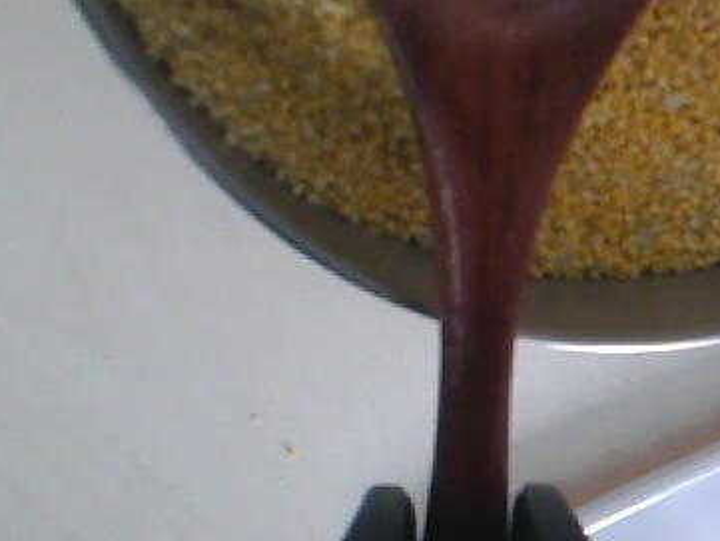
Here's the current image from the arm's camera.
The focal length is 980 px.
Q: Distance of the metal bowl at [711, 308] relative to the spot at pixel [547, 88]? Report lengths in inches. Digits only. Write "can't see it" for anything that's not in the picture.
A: 1.8
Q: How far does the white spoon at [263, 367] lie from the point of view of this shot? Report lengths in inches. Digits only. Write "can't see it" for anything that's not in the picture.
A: can't see it
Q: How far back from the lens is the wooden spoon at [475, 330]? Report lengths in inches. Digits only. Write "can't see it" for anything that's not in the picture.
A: 4.0
